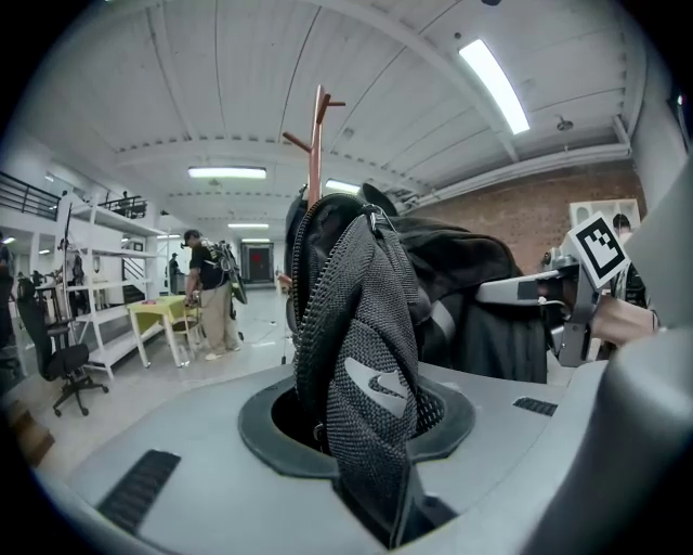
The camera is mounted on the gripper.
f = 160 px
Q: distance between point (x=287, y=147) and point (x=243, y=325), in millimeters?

~3209 millimeters

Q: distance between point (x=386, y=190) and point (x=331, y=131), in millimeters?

~2054 millimeters

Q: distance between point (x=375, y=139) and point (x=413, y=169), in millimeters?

~1129 millimeters

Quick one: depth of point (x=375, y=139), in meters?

~1.953 meters

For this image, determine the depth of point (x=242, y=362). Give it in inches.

~67.6 inches

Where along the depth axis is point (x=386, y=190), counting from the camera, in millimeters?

~3522 millimeters

